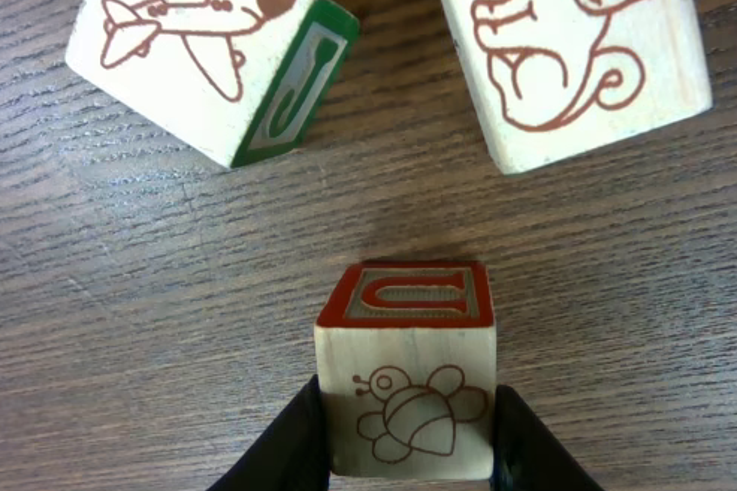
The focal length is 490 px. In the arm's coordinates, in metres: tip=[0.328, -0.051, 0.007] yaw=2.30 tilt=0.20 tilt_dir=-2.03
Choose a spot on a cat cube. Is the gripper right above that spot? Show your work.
Cat cube: pixel (574, 32)
Spot straight below the gripper: (411, 409)
Error right in the image ≈ 0.022 m
Error up in the image ≈ 0.067 m
Image right, in the arm's axes = (cos(yaw), sin(yaw)) = (cos(2.30), sin(2.30)) = (-0.666, 0.746)
Image up, in the arm's axes = (-sin(yaw), cos(yaw)) = (-0.746, -0.666)
Move = error right * image right + error up * image up = 0.022 * (-0.666, 0.746) + 0.067 * (-0.746, -0.666) = (-0.065, -0.028) m
Target = tip + move = (0.328, -0.051) + (-0.065, -0.028) = (0.263, -0.079) m
Distance to move = sqrt((-0.065)^2 + (-0.028)^2) = 0.071 m
Lined up (within 0.02 m)? 0.071 >= 0.02, so no
